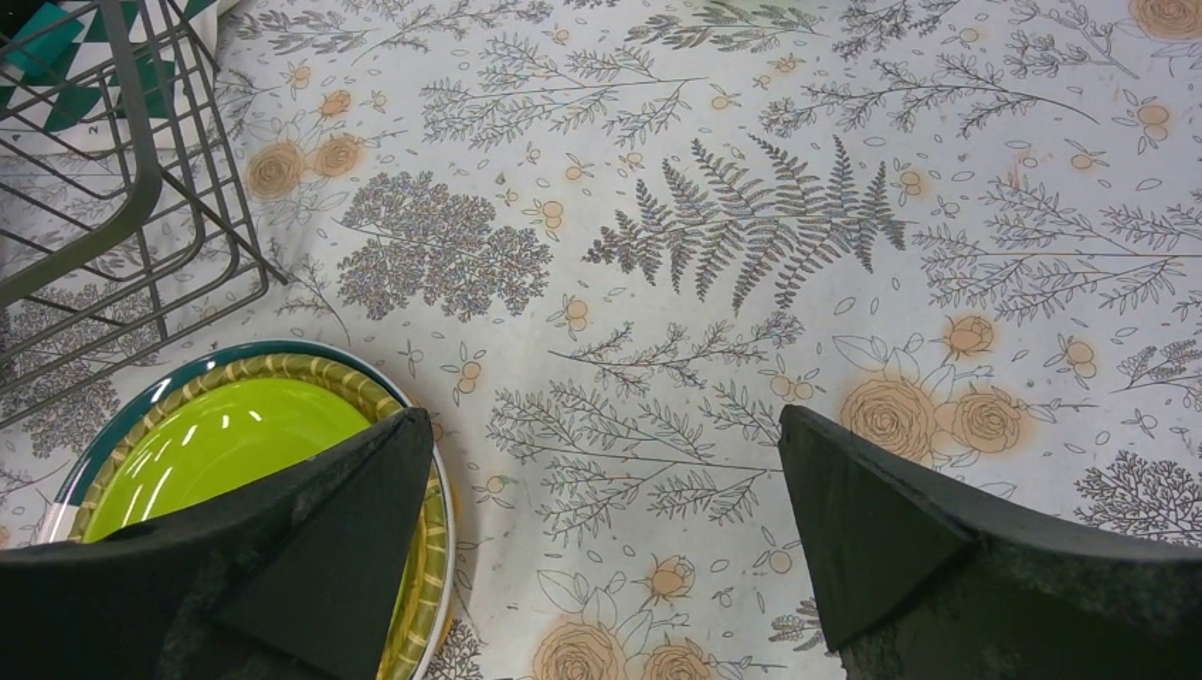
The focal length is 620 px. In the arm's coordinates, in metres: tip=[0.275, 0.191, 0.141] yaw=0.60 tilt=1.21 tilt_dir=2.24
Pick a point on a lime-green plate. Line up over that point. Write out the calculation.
Lime-green plate: at (261, 424)
Where the gripper would land: (656, 483)
Error right in the image ≈ -0.176 m
Error up in the image ≈ 0.025 m
Image right, in the arm's axes = (cos(yaw), sin(yaw)) = (cos(0.60), sin(0.60)) = (0.825, 0.565)
Image up, in the arm's axes = (-sin(yaw), cos(yaw)) = (-0.565, 0.825)
Move = error right × image right + error up × image up = -0.176 × (0.825, 0.565) + 0.025 × (-0.565, 0.825) = (-0.159, -0.079) m
Goal = tip + move = (0.275, 0.191) + (-0.159, -0.079) = (0.116, 0.112) m
Distance to move = √((-0.159)² + (-0.079)²) = 0.178 m
Lined up before the move (within 0.02 m)? 0.178 ≥ 0.02, so no
